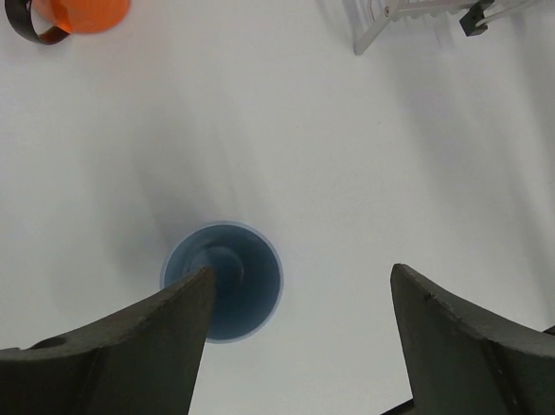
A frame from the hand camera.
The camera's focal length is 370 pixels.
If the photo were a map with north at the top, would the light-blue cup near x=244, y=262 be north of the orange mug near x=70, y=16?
No.
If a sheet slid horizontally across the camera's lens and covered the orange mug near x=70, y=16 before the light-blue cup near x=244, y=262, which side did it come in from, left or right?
Left.
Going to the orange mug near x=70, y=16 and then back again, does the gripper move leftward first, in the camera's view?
Yes.
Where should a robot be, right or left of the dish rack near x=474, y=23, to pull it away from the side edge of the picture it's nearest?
Left.
